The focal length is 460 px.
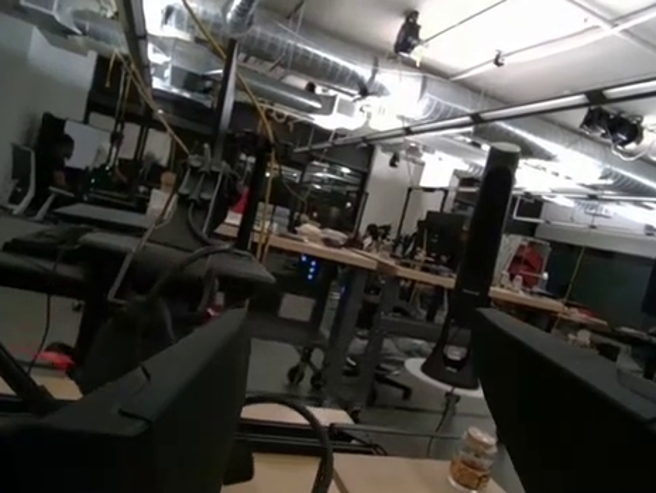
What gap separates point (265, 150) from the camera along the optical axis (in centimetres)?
146.9

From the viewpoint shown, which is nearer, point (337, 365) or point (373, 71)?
point (337, 365)

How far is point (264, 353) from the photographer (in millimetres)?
3478

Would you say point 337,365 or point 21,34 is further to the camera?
point 21,34

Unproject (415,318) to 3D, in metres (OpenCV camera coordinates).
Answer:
(0.555, 0.458, 2.936)

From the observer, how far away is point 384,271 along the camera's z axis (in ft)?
8.83

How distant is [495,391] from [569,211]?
638.4cm

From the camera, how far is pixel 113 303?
36.0 cm

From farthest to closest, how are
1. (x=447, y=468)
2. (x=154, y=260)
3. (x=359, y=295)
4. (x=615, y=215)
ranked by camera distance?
(x=615, y=215)
(x=359, y=295)
(x=447, y=468)
(x=154, y=260)

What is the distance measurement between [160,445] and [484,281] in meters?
1.95

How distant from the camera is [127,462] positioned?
5.3 cm

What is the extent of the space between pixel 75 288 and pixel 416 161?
207.39 inches

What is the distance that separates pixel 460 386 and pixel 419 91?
12.274 ft

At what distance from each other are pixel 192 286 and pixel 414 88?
488.2 centimetres

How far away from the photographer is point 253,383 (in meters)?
2.91

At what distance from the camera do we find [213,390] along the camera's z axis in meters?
0.08

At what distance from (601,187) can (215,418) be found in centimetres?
657.3

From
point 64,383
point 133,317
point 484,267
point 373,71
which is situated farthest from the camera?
point 373,71

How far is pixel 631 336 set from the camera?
264.4 cm

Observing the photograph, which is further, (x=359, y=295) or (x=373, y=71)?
(x=373, y=71)

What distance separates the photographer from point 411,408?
3291 millimetres

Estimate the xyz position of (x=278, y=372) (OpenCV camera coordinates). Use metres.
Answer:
(-0.346, 0.879, 3.204)

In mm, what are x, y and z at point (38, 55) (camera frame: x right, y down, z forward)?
(-3200, -2107, 4962)
